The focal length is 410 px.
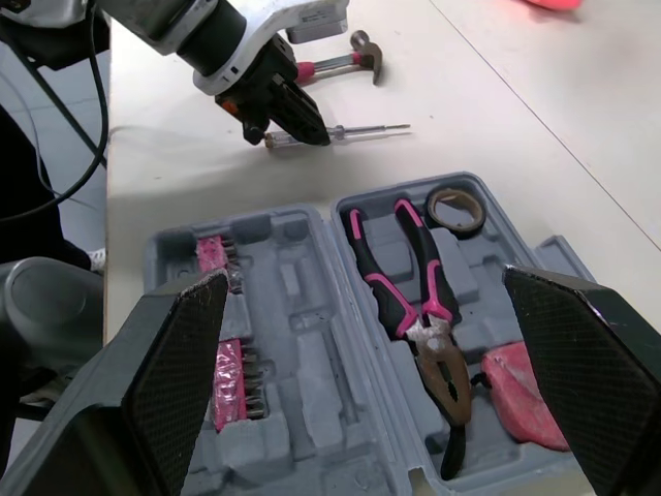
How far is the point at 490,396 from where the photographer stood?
22.3 centimetres

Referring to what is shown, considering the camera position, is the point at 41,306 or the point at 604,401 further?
the point at 41,306

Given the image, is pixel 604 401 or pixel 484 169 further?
pixel 484 169

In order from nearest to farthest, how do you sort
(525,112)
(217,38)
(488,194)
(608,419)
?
1. (608,419)
2. (217,38)
3. (488,194)
4. (525,112)

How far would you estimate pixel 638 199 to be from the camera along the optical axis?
1.056 ft

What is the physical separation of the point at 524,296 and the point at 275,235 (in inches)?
8.52

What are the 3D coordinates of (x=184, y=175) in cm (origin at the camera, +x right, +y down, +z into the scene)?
(-12.5, -6.3, 33.1)

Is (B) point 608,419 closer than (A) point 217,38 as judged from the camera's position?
Yes

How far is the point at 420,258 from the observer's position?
268 millimetres

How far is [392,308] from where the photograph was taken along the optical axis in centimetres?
24.6

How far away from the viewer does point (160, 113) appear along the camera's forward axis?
1.247ft

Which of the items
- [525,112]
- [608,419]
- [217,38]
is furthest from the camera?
[525,112]

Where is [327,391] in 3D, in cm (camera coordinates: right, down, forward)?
(-0.4, 7.7, 22.1)

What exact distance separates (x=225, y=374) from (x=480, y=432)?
0.457 ft

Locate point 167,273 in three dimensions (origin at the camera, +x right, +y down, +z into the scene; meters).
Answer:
(-0.114, 0.015, 0.271)

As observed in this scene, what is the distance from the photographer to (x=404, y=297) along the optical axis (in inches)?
10.31

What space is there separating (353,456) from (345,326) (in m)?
0.071

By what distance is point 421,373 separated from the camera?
0.740 feet

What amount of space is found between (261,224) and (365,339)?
0.364 feet

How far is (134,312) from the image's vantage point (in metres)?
0.070

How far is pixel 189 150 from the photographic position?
0.349 m

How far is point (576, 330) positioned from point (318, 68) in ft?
1.298

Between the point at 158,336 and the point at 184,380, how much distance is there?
0.039 feet
